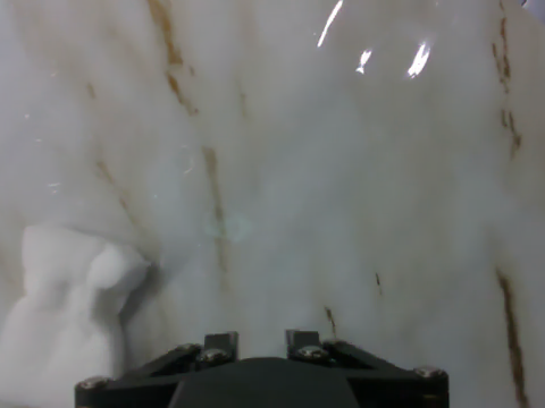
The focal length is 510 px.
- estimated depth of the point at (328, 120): 28.3cm
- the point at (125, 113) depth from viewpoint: 29.0cm
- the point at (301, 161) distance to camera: 28.6cm
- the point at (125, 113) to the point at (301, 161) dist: 10.3cm
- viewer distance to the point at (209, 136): 28.8cm
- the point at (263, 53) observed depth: 28.2cm
